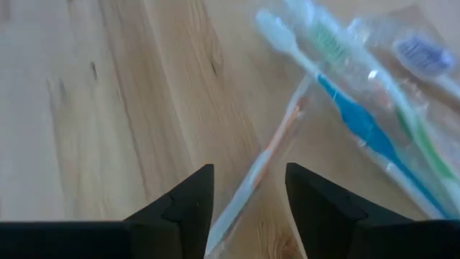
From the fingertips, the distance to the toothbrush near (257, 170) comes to 31 millimeters.
